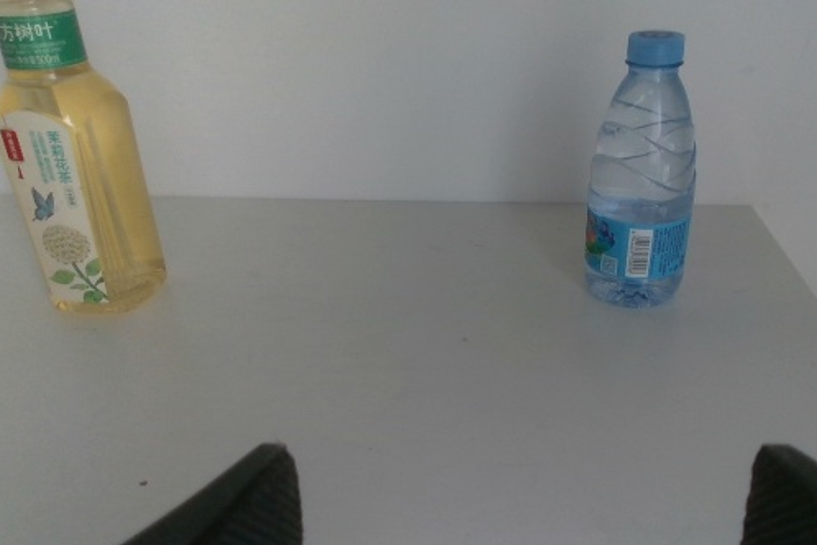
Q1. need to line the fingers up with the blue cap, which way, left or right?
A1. right

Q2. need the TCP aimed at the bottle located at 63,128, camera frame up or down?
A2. up

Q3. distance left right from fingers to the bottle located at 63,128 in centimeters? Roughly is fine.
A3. left: 24

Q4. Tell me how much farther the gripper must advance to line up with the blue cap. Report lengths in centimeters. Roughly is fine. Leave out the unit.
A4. 34

